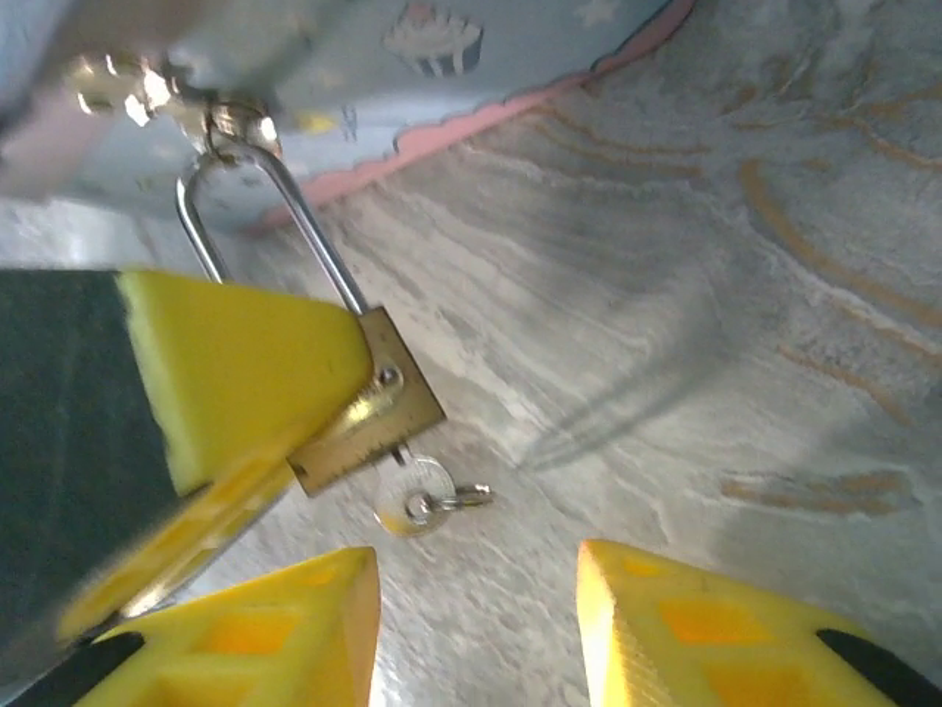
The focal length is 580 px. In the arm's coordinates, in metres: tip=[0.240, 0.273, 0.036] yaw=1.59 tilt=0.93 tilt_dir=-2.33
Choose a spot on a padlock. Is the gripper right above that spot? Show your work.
Padlock: at (371, 420)
Spot straight below the gripper: (555, 553)
Gap right in the picture: about -0.019 m
Gap up in the picture: about 0.025 m
Picture right, in the arm's axes = (cos(yaw), sin(yaw)) = (cos(1.59), sin(1.59)) = (-0.019, 1.000)
Picture up, in the arm's axes = (-sin(yaw), cos(yaw)) = (-1.000, -0.019)
Move = gap right * picture right + gap up * picture up = -0.019 * (-0.019, 1.000) + 0.025 * (-1.000, -0.019) = (-0.025, -0.019) m
Target = tip + move = (0.240, 0.273) + (-0.025, -0.019) = (0.215, 0.254) m
Length of the move = sqrt((-0.025)^2 + (-0.019)^2) = 0.031 m
Lined up (within 0.02 m)? 0.031 >= 0.02, so no
